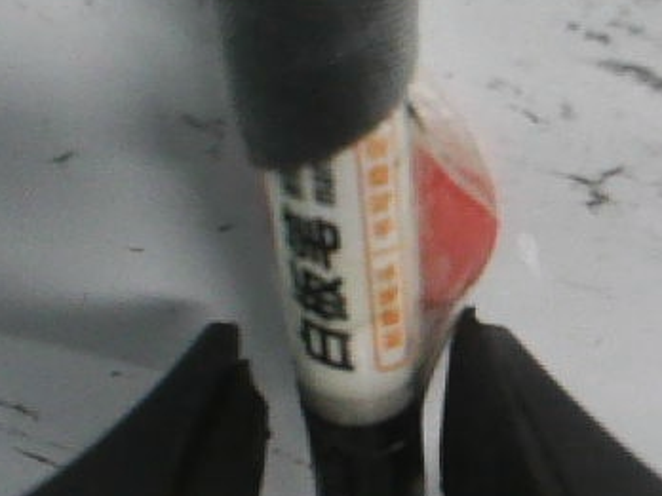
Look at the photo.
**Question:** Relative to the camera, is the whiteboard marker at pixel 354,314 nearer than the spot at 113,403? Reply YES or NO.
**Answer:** YES

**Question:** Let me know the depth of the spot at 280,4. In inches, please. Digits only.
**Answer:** 3.1

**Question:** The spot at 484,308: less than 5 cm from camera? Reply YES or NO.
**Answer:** NO

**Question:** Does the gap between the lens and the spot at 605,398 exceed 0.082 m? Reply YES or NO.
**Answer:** YES

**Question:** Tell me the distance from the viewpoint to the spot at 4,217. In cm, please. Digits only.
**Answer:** 13.4

